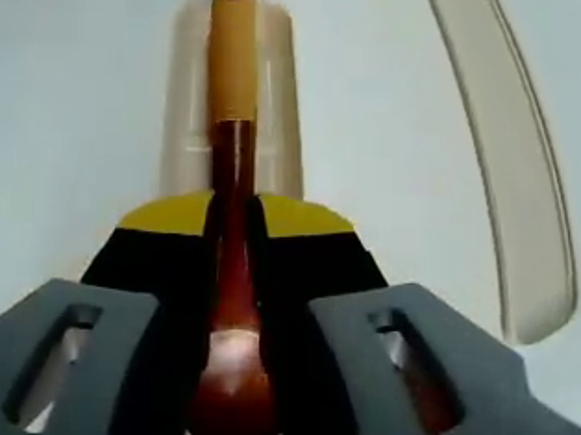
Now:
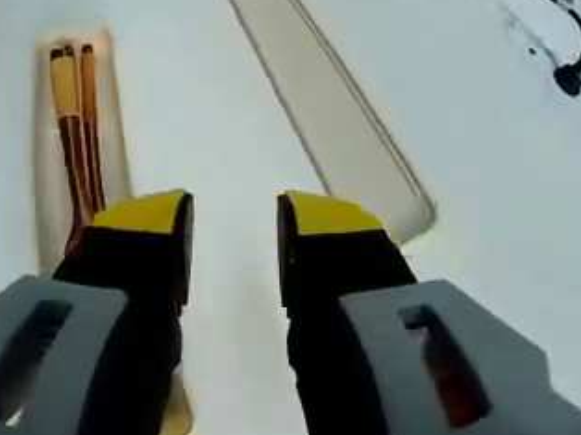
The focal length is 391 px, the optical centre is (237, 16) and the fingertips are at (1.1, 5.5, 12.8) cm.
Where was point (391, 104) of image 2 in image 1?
[571, 158]
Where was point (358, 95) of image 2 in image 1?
[543, 135]
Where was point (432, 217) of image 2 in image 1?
[573, 306]
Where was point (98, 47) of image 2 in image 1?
[267, 8]
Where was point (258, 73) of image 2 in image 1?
[448, 82]
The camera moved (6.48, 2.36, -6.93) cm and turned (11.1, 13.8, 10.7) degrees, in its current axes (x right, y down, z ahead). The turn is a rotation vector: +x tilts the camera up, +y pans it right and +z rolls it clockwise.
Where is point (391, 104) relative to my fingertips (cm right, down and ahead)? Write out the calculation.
In image 1: (571, 158)
Lens distortion: too large to triangulate
Depth by eye ≈ 25.4 cm
Right of the camera ≈ 10.8 cm
Down from the camera ≈ 6.2 cm
From the fingertips = (right, down, depth) - fingertips = (10.8, 6.2, 25.4) - (1.1, 5.5, 12.8) = (9.7, 0.7, 12.6) cm
Is that point where the fingertips would close? no
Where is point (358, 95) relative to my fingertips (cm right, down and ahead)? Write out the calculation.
In image 1: (543, 135)
Lens distortion: too large to triangulate
Depth by eye ≈ 25.5 cm
Right of the camera ≈ 8.2 cm
Down from the camera ≈ 5.4 cm
From the fingertips = (right, down, depth) - fingertips = (8.2, 5.4, 25.5) - (1.1, 5.5, 12.8) = (7.1, -0.1, 12.7) cm
Is that point where the fingertips would close? no
